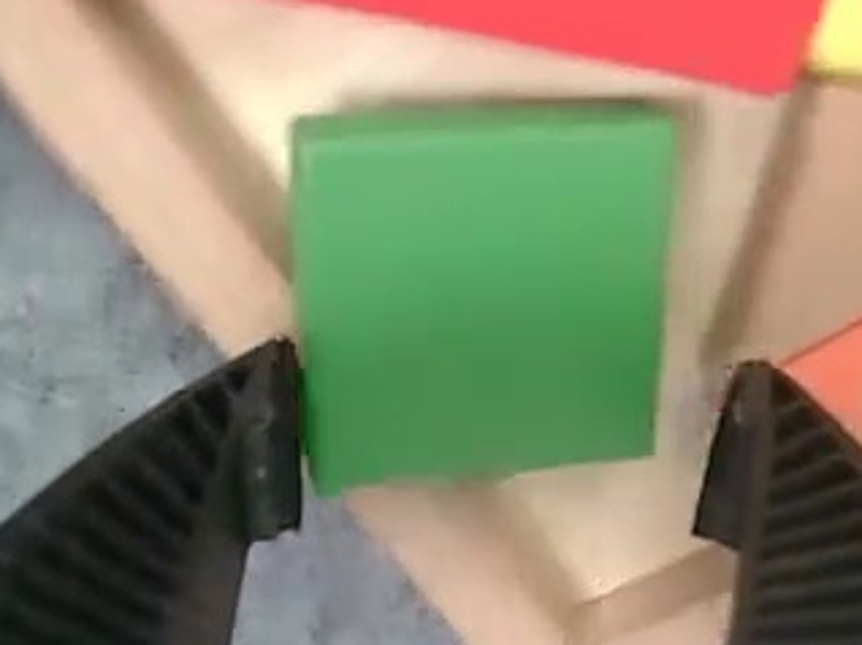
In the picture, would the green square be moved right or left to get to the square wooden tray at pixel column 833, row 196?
Right
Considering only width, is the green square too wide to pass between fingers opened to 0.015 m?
Yes
